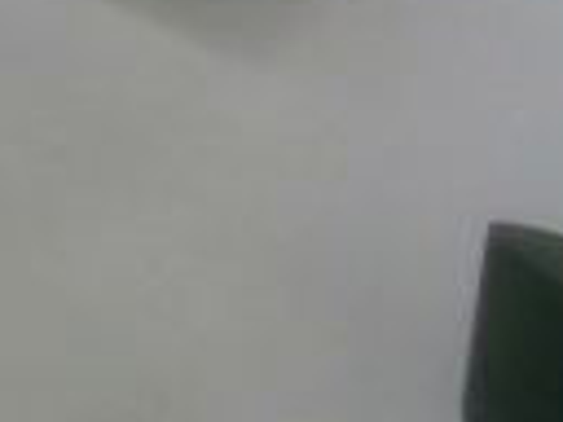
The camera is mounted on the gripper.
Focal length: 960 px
point (x=310, y=235) depth = 23.2 cm
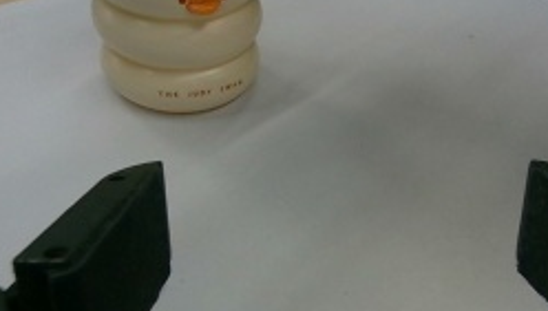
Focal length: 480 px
the cream pot located at (x=173, y=5) depth = 25.6 cm
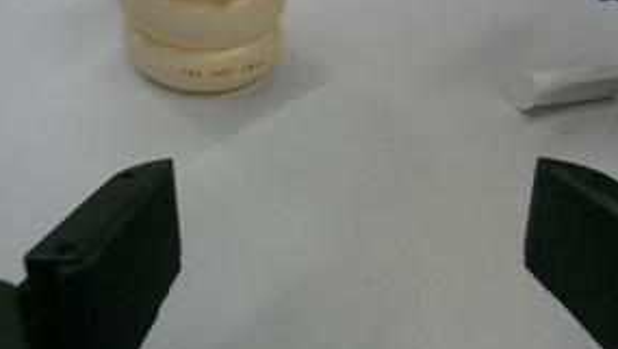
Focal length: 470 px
point (x=313, y=324) depth = 20.5 cm
